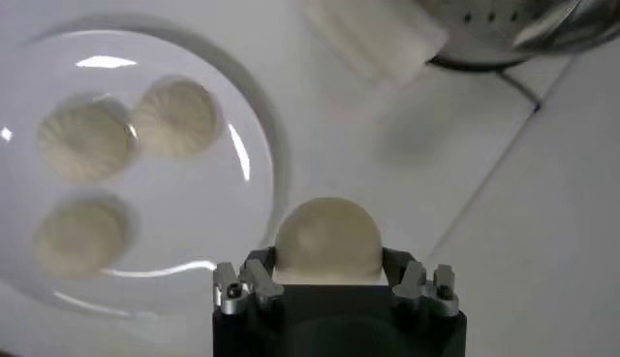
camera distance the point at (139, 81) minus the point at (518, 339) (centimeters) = -19.6
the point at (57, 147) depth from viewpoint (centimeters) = 30.5
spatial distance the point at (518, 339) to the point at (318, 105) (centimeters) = 51.9
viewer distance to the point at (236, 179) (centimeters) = 38.7
